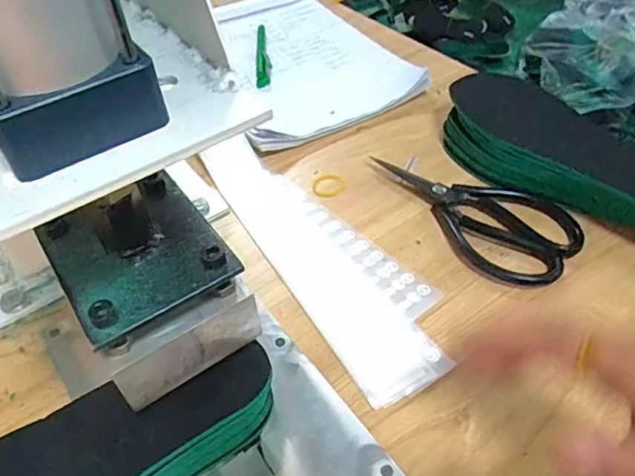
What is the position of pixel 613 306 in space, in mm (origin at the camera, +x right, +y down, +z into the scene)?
(216, 50, 389)

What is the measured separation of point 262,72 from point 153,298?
0.42 meters

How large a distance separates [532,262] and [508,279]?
2.6 cm

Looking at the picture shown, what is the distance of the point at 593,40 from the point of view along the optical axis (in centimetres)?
162.5

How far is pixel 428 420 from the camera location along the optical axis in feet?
1.10

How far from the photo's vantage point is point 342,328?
1.261 ft

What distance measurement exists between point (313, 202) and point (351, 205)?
35mm

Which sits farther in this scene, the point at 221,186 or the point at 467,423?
the point at 221,186

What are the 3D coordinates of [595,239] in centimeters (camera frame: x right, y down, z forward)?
(22.3, 0.1, 42.8)

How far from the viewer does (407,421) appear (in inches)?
13.18

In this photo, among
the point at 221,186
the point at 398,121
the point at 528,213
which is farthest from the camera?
the point at 398,121

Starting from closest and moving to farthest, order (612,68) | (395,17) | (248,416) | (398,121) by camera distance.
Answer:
1. (248,416)
2. (398,121)
3. (612,68)
4. (395,17)

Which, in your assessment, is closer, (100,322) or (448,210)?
(100,322)

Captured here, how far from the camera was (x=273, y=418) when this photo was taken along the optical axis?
0.34 meters

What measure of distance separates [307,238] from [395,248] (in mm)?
74

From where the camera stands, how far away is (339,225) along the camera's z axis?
0.46 metres

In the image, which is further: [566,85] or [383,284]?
[566,85]

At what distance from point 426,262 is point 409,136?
160 mm

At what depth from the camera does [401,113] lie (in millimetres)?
553

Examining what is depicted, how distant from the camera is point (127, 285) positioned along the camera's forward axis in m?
0.25

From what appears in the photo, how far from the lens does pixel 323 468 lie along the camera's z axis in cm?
32.0

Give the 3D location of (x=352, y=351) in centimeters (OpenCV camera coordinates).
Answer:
(2.5, 7.9, 37.1)

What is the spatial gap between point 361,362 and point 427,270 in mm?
100
